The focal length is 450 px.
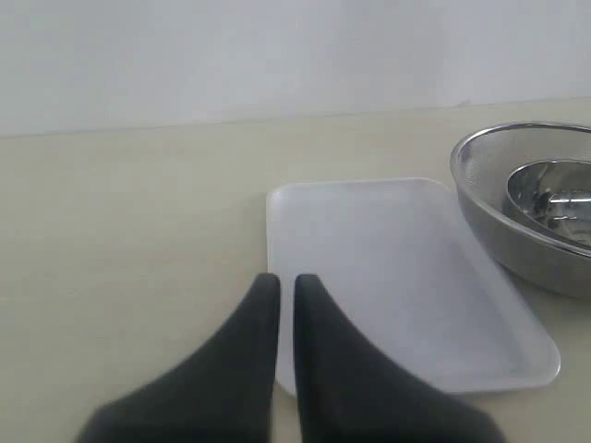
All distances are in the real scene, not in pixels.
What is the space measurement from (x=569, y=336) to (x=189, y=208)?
0.360 m

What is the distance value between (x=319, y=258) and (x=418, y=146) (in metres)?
0.270

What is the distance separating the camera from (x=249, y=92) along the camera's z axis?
66.1 cm

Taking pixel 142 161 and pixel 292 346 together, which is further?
pixel 142 161

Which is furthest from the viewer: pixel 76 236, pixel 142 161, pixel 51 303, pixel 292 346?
pixel 142 161

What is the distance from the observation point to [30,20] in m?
0.578

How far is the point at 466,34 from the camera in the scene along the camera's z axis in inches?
25.22

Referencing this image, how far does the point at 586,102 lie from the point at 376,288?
1.778 ft

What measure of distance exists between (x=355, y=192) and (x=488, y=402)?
0.858ft

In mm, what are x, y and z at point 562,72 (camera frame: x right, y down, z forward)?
(403, -193, 687)

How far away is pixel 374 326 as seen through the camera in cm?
34.7

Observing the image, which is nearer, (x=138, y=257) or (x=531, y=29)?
(x=138, y=257)

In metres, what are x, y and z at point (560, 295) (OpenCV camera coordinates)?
(0.215, 0.076, 0.370)

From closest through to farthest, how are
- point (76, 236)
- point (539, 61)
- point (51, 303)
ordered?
1. point (51, 303)
2. point (76, 236)
3. point (539, 61)

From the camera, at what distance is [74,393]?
30.4cm

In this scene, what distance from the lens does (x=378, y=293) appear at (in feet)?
1.235

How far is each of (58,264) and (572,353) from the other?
42.2 centimetres

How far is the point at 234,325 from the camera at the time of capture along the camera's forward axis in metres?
0.088

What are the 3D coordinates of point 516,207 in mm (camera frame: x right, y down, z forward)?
(177, 5, 363)

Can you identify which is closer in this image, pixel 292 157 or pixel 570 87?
pixel 292 157

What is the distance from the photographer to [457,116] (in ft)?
2.258

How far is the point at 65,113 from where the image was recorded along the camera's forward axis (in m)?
0.650

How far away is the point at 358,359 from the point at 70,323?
0.341m
